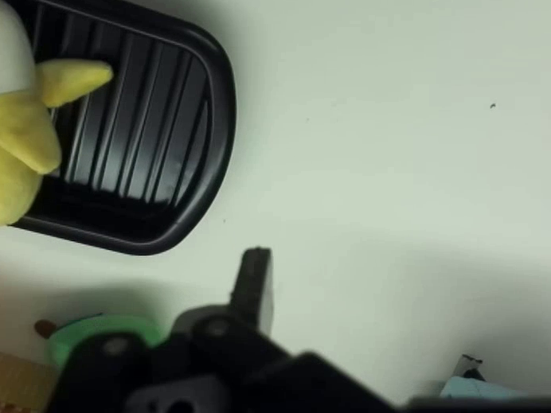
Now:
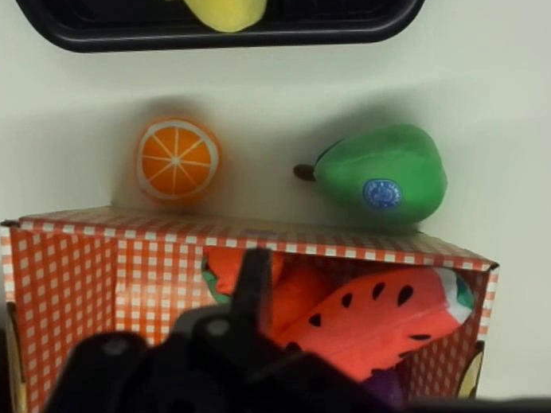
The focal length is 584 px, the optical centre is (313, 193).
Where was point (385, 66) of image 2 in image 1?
[148, 261]
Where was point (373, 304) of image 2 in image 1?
out of view
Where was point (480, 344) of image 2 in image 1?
out of view
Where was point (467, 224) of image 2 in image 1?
hidden
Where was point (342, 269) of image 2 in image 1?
hidden
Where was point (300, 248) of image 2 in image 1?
out of view
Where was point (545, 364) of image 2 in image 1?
out of view
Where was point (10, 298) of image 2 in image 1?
out of view
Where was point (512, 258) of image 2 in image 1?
out of view
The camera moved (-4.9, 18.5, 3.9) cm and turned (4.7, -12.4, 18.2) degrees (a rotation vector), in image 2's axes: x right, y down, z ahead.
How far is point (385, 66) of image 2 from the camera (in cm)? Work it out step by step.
Match in image 1: (148, 261)
Lens distortion: small
With the camera's turn undone = (148, 261) rotated by (-4.7, 12.4, -18.2) degrees = (311, 334)
Shift in y = 334 - 66 = 268 px
Pixels from centre = 334 - 193 = 141 px
Depth = (focal length · move down - pixels from centre · move ahead) / shift = (584 · 18.5 - 141 · 3.9) / 268 = (10804 - 549.9) / 268 = 10254.1 / 268 = 38.3 cm
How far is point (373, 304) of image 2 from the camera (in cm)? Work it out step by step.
Match in image 1: out of view, so can't triangulate
Estimated depth ≈ 31.7 cm
